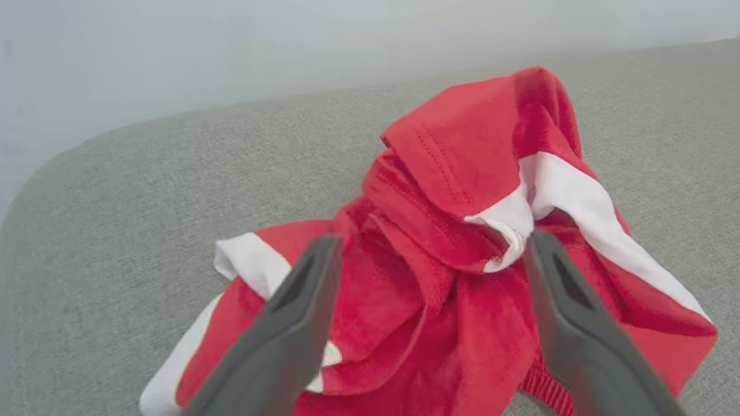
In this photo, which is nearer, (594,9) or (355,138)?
(355,138)

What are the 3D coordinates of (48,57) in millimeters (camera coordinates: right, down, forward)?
(-264, -124, 430)

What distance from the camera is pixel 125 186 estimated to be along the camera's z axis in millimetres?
276

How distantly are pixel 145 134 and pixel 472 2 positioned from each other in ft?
1.345

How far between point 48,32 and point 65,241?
254 mm

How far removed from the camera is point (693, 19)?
2.455 feet

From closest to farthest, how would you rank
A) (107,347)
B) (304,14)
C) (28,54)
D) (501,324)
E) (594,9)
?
(501,324), (107,347), (28,54), (304,14), (594,9)

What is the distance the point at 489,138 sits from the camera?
21.2 centimetres

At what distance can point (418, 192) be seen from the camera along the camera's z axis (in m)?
0.202

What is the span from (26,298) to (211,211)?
0.291 ft

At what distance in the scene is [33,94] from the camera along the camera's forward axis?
0.443 m

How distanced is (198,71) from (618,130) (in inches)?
15.65

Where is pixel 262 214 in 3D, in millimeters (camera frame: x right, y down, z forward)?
(-57, 4, 263)

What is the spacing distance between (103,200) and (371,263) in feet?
0.514

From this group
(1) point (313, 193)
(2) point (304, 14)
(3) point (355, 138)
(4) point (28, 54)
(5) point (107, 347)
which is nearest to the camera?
(5) point (107, 347)

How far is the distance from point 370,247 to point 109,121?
382 millimetres

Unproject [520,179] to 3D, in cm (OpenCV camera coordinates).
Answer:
(7.0, -1.3, 20.8)

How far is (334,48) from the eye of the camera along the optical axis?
53.0 cm

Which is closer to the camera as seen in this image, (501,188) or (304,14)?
(501,188)

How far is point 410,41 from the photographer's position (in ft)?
1.831

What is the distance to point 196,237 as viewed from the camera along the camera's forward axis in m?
0.251

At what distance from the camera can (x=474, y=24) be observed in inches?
22.62

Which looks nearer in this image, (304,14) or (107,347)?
(107,347)
